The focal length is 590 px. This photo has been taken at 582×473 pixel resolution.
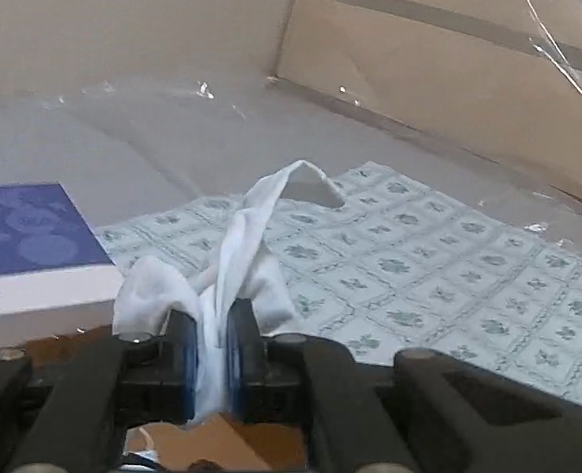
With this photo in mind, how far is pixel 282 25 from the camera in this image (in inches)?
72.00

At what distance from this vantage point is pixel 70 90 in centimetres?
130.8

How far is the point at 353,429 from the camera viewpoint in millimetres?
77

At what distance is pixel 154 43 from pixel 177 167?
0.670m

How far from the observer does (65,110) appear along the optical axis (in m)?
1.178

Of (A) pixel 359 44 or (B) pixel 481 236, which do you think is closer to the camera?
(B) pixel 481 236

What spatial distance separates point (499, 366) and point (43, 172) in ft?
2.398

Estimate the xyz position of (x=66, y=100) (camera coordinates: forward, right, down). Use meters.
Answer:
(1.240, -0.504, -0.304)

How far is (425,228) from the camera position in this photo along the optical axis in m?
1.002

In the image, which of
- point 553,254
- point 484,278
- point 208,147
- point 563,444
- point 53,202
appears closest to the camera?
point 563,444

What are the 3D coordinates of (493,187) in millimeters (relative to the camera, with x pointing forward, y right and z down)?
(1292, 463, -101)

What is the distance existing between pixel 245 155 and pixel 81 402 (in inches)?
42.22

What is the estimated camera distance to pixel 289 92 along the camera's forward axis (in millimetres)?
1738

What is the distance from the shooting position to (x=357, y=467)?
0.068 metres

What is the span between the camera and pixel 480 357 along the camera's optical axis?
0.680 metres

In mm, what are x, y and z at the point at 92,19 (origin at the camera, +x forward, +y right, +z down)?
(1338, -488, -537)

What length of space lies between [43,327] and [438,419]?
1.613 feet

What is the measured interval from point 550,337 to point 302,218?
42.2 centimetres

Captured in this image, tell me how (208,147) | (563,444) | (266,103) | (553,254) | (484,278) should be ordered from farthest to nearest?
1. (266,103)
2. (208,147)
3. (553,254)
4. (484,278)
5. (563,444)

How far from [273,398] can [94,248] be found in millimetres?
543

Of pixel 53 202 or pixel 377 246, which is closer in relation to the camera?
pixel 53 202

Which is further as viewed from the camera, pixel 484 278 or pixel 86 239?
pixel 484 278

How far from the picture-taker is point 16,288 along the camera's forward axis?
0.512 m
